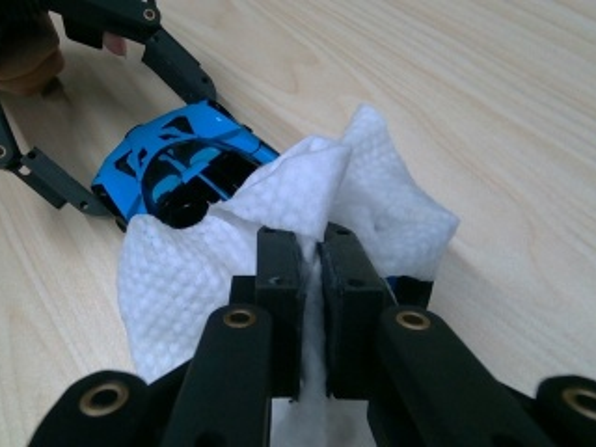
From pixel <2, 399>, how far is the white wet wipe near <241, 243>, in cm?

~12.6 cm

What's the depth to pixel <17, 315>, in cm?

~16.0 cm

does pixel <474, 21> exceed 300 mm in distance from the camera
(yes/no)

no

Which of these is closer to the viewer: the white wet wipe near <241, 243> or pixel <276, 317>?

pixel <276, 317>

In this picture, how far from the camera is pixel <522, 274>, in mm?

~151 mm

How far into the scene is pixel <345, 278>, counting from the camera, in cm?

~7.5 cm

